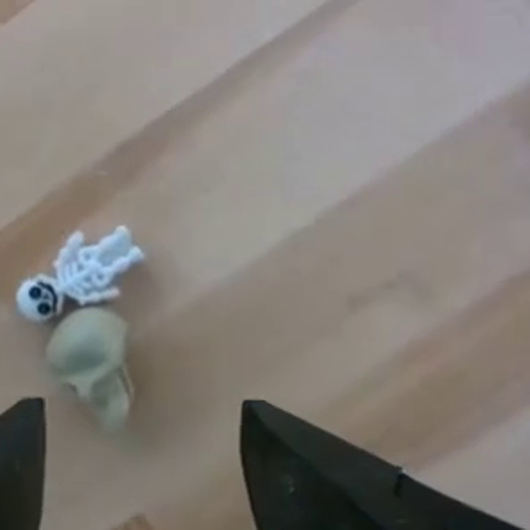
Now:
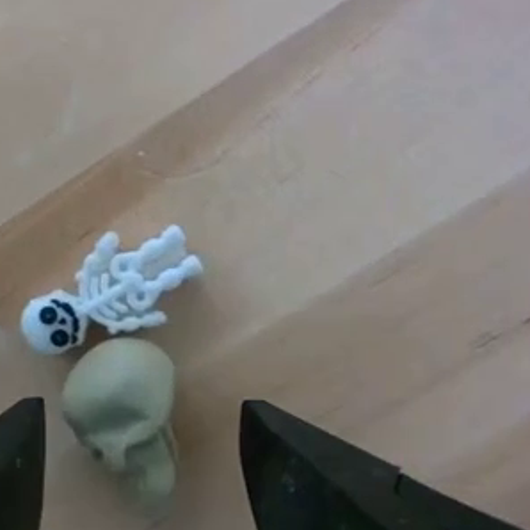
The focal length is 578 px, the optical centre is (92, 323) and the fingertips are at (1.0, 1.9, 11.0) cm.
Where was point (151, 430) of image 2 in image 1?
[110, 370]
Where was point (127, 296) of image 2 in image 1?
[91, 277]
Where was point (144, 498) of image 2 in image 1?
[107, 420]
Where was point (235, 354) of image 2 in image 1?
[173, 315]
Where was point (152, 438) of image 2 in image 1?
[111, 375]
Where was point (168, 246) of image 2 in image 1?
[118, 241]
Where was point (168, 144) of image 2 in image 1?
[121, 164]
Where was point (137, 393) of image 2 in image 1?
[100, 346]
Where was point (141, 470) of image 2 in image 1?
[104, 399]
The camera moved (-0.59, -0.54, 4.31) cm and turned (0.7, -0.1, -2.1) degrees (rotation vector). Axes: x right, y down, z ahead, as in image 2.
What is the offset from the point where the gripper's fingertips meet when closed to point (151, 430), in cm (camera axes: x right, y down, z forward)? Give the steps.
Same point in image 1: (110, 370)
Lens distortion: small
With the camera's turn undone = (110, 370) rotated by (-0.7, 0.1, 2.1) degrees = (109, 378)
Shift in y = 378 - 430 = -52 px
Pixels from centre = 378 - 323 = 55 px
Depth = (focal length × move down - pixels from centre × move ahead) / shift = (578 × (-0.54) - 55 × 4.31) / (-52) = (-312.12 - 237.05) / (-52) = -549.17 / (-52) = 10.6 cm
Right of the camera = (x - centre x) × depth / focal length = (151 - 92) × 10.6 / 578 = 1.1 cm
Down from the camera = (y - centre y) × depth / focal length = (430 - 323) × 10.6 / 578 = 2.0 cm
Offset = (right, down, depth) - fingertips = (1.1, 2.0, 10.6) - (1.0, 1.9, 11.0) = (0.1, 0.1, -0.4) cm
Would the fingertips close on that exact spot? yes
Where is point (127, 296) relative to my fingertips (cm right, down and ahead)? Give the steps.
Same point in image 1: (91, 277)
Lens distortion: small
With the camera's turn undone = (91, 277) rotated by (-0.7, 0.1, 2.1) degrees = (94, 284)
Shift in x = 94 - 127 = -33 px
Pixels from centre = 94 - 92 = 2 px
Depth = (focal length × move right - pixels from centre × move ahead) / shift = (578 × (-0.59) - 2 × 4.31) / (-33) = (-341.02 - 8.62) / (-33) = -349.64 / (-33) = 10.6 cm
Right of the camera = (x - centre x) × depth / focal length = (127 - 92) × 10.6 / 578 = 0.6 cm
Down from the camera = (y - centre y) × depth / focal length = (296 - 323) × 10.6 / 578 = -0.5 cm
Offset = (right, down, depth) - fingertips = (0.6, -0.5, 10.6) - (1.0, 1.9, 11.0) = (-0.4, -2.4, -0.4) cm
Would the fingertips close on that exact spot? no
